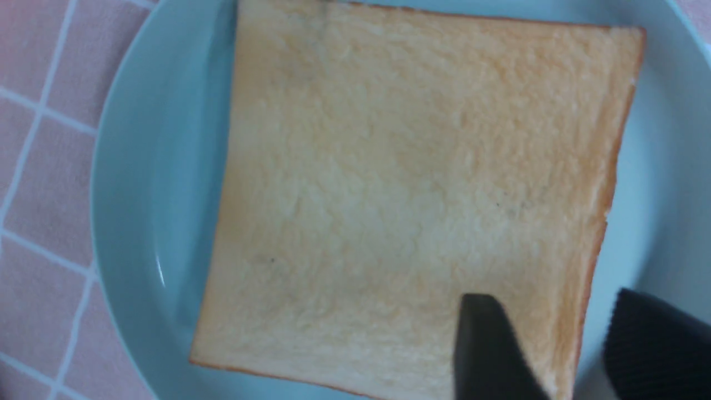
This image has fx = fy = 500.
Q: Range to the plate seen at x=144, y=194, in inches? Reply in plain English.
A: I'd estimate 7.4 inches.
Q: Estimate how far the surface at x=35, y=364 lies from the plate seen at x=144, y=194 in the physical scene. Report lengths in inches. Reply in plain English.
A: Close to 3.2 inches.
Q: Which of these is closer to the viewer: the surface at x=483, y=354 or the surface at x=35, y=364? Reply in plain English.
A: I'd say the surface at x=483, y=354.
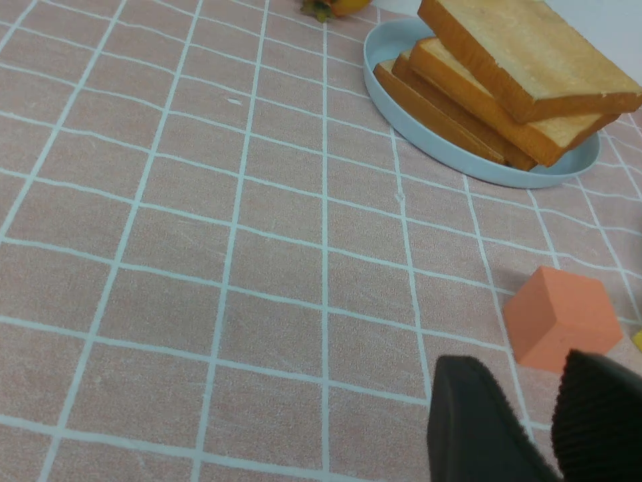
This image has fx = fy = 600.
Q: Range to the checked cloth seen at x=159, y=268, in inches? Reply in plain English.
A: I'd estimate 11.3 inches.
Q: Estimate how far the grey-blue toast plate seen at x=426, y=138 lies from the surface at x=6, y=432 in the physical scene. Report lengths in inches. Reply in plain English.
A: Close to 12.1 inches.
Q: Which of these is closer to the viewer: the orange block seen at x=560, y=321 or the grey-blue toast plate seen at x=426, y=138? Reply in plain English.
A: I'd say the orange block.
